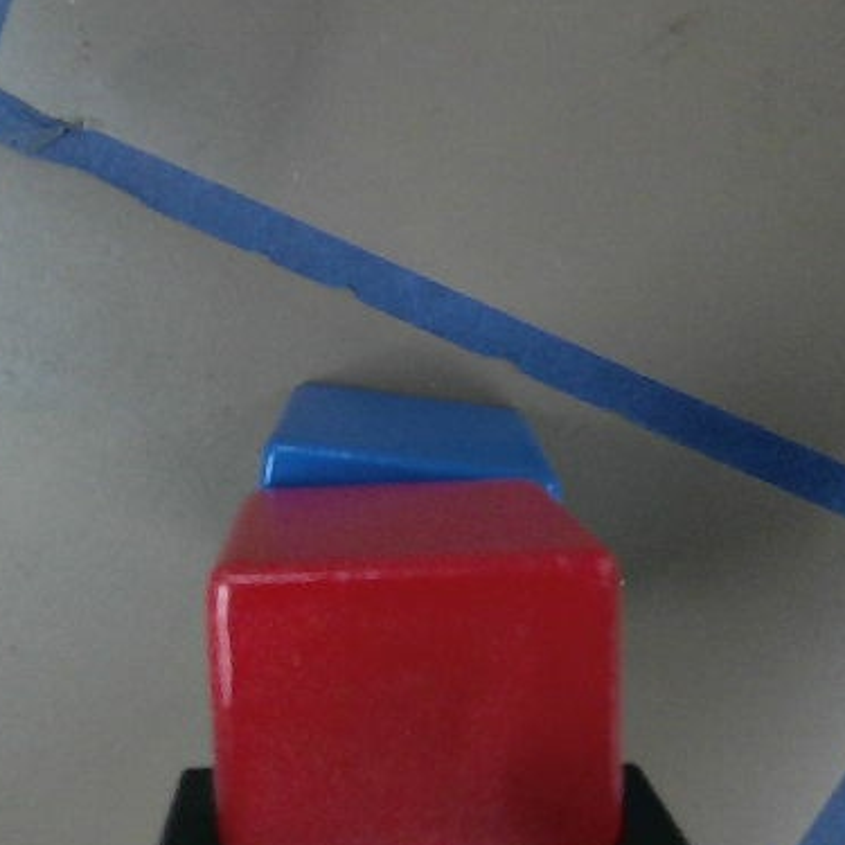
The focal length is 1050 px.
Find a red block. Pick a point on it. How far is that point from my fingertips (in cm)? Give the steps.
Where the fingertips would meet: at (408, 823), depth: about 16.0 cm
Red block: at (413, 636), depth: about 12.7 cm
Forward = object depth - fingertip depth = 12.7 - 16.0 = -3.3 cm
Right of the fingertips: about -0.2 cm
Down from the fingertips: about -3.5 cm
Straight-line distance = sqrt(forward^2 + right^2 + down^2) = sqrt((-3.3)^2 + (-0.2)^2 + (-3.5)^2) = 4.8 cm
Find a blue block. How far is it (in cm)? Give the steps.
Position in the image: (339, 433)
Edge pixels: (270, 435), (536, 445)
Apparent span = sqrt((536 - 270)^2 + (445 - 435)^2) = 266 px
Actual span: about 4.8 cm
Distance from the camera = focal length * actual span / apparent span = 1050 * 4.8 / 266 = 18.9 cm
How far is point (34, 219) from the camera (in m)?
0.213
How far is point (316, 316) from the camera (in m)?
0.215
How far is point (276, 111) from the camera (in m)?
0.205
